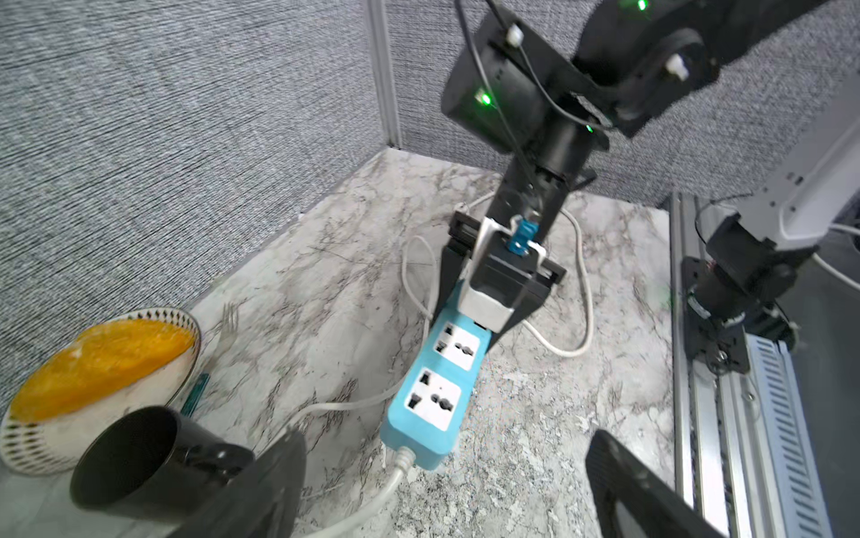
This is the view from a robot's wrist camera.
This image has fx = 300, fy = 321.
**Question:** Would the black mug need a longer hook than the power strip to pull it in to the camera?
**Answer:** yes

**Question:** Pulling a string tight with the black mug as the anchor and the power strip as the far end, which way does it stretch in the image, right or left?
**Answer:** right

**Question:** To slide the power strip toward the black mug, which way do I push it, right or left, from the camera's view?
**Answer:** left

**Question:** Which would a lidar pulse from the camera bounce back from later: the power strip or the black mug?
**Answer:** the black mug

